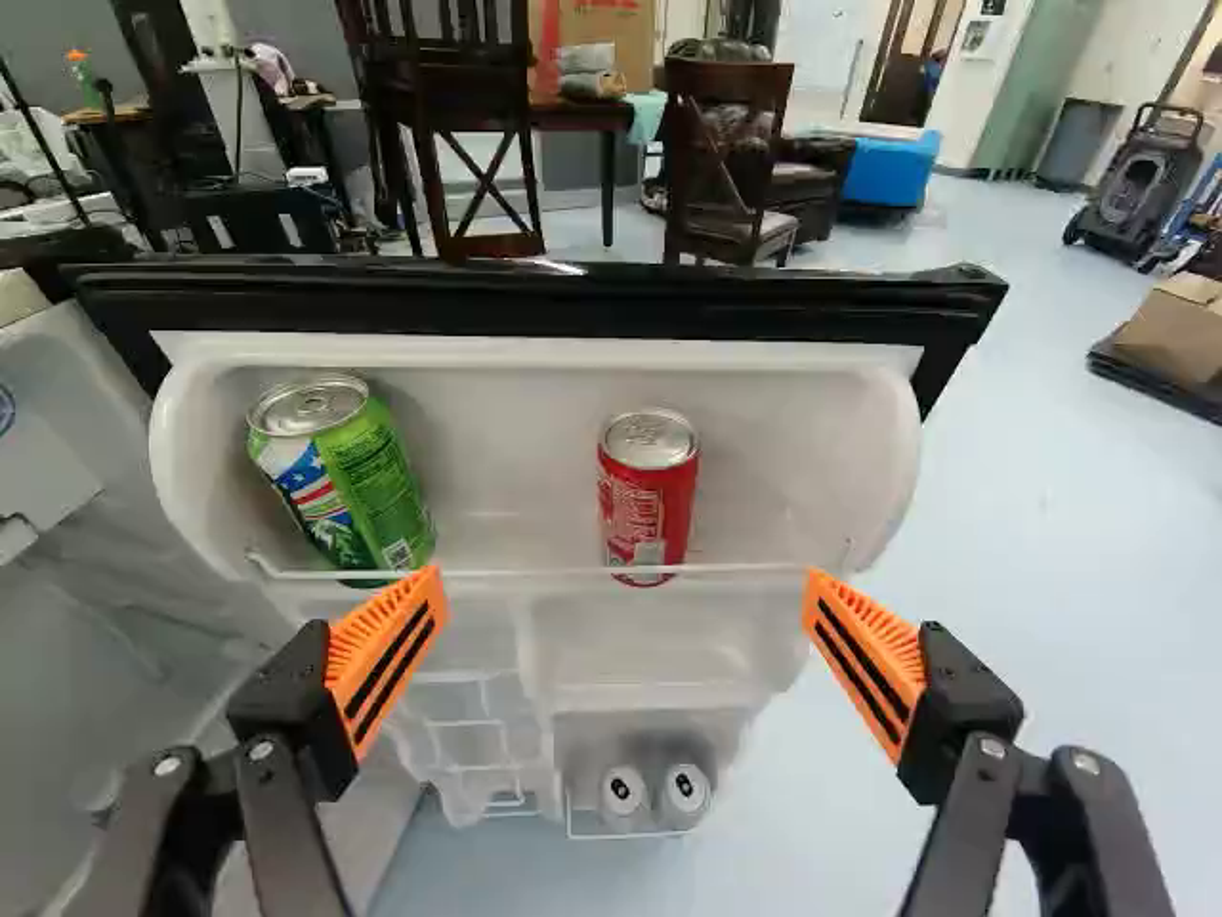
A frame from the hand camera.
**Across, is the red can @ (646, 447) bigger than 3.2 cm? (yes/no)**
yes

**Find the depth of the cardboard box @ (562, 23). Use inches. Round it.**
It's about 68 in away.

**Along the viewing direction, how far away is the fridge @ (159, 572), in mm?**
Its depth is about 406 mm.

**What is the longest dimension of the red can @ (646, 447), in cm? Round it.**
Roughly 9 cm at its longest.

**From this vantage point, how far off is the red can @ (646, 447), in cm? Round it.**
About 24 cm.

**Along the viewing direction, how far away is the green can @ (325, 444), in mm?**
Roughly 212 mm.

